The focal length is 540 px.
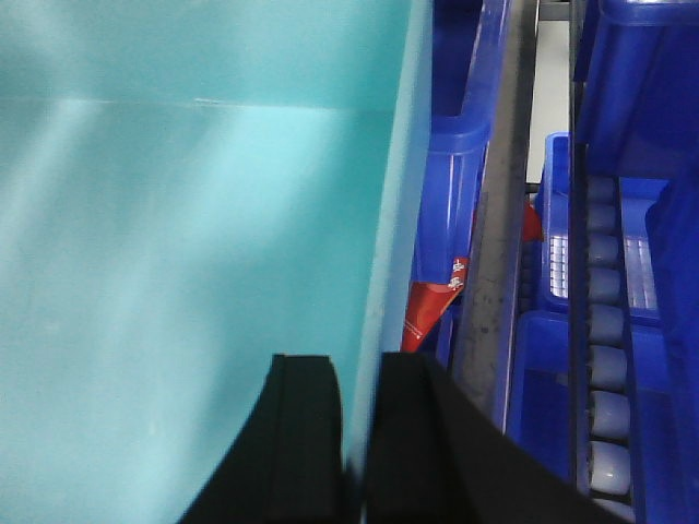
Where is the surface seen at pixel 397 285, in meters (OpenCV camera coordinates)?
(0.013, 0.011, 0.144)

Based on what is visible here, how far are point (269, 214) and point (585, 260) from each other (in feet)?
1.077

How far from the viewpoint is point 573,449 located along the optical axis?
37.2 centimetres

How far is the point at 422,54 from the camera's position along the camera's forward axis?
152 mm

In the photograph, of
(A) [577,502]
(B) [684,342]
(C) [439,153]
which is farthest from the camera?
(B) [684,342]

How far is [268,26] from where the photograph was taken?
217 mm

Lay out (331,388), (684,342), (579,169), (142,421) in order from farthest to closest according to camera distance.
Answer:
(579,169)
(684,342)
(142,421)
(331,388)

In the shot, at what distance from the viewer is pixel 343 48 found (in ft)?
0.724

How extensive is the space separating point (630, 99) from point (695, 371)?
21.3cm

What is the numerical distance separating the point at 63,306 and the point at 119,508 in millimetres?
83

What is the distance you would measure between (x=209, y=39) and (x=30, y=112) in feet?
0.343

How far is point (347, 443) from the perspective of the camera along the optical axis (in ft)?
0.311

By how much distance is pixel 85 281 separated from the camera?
22.9 cm

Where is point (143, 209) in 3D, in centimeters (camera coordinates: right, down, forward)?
(-8.9, -1.5, 23.6)

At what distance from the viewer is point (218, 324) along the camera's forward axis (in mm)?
221

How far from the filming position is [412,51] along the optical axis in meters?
0.146

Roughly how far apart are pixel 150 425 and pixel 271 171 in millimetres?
113

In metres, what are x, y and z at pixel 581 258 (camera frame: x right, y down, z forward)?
(0.199, 0.012, 0.465)

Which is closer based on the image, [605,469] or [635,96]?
[605,469]

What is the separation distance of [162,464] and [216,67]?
162 millimetres

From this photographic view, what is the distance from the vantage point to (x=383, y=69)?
0.749ft

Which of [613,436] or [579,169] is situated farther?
[579,169]

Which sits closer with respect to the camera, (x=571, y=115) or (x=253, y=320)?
(x=253, y=320)
